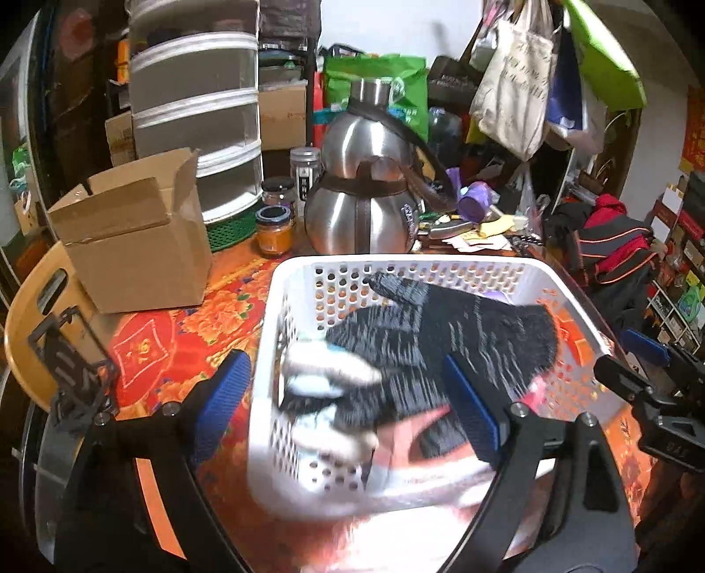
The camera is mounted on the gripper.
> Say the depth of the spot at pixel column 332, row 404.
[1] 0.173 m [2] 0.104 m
1
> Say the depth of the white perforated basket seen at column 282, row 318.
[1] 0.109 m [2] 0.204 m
2
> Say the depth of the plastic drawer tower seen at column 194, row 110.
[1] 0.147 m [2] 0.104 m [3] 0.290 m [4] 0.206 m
3
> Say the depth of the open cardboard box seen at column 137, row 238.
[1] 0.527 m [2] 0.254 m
2
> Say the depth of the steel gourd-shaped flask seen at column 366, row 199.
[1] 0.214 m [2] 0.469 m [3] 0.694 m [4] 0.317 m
4
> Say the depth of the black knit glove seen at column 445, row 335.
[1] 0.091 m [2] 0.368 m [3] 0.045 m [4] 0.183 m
4
